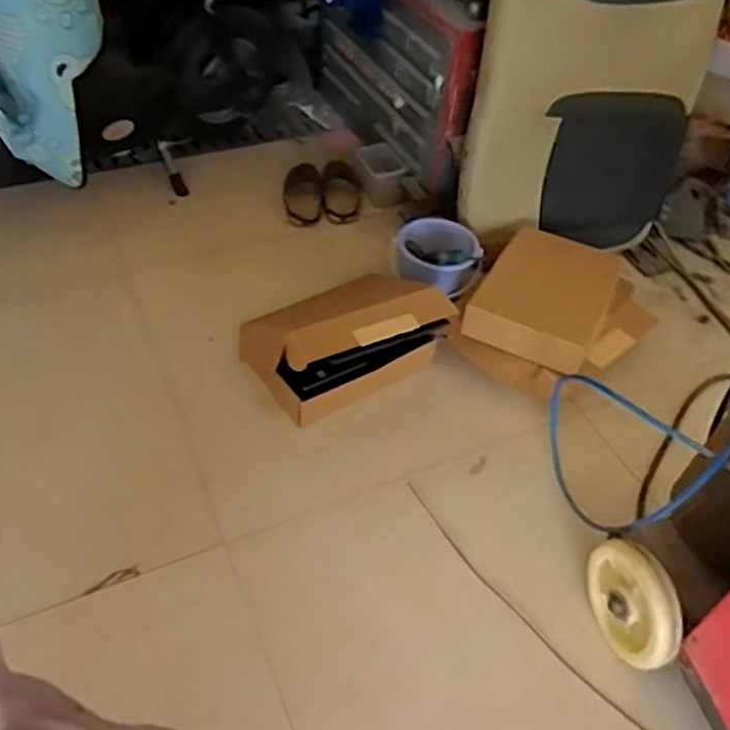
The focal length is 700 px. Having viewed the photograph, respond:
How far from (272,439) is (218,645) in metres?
0.429

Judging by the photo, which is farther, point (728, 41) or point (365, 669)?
point (728, 41)

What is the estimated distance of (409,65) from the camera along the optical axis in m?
1.874

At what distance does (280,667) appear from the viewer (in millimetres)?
1106

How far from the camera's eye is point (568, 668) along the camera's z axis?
1.176 metres

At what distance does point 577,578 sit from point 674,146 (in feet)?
3.554

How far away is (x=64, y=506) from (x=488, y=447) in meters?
0.857

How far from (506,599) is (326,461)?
0.424 m

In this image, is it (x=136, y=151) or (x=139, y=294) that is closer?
(x=139, y=294)

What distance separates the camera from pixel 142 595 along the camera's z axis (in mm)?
1186

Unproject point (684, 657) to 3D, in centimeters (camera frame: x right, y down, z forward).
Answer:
(48.0, 44.0, 107.4)

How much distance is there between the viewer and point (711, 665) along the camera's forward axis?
1.013 m

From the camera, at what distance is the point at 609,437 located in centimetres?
148.3

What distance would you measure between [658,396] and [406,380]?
57.8cm

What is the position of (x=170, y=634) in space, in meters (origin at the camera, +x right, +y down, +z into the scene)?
(-0.317, 0.437, 1.138)

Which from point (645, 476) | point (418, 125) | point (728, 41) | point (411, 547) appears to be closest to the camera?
point (411, 547)

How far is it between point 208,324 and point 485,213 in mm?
762

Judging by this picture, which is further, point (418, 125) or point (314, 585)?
point (418, 125)

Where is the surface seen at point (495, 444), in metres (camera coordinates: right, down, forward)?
(0.272, 0.165, 1.473)

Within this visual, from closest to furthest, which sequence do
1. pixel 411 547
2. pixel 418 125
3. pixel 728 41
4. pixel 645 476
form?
pixel 411 547, pixel 645 476, pixel 728 41, pixel 418 125

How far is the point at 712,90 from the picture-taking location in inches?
70.51

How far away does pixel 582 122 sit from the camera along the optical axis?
5.378ft

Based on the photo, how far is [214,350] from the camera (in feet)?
5.134
